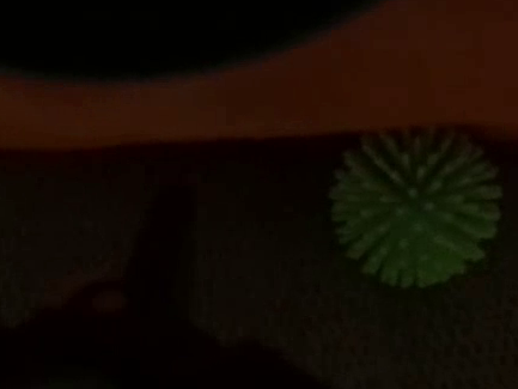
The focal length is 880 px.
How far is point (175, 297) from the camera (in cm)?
12.8
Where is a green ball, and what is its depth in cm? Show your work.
Location: (414, 207)
Edge pixels: (331, 216), (499, 203)
Span in the image = √((499 - 331)² + (216 - 203)²) = 169 px
Real span ≈ 3.8 cm
Depth = focal length × real span / span in the image = 880 × 3.8 / 169 = 19.8 cm
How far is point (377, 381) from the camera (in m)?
0.192
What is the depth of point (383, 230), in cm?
19.3
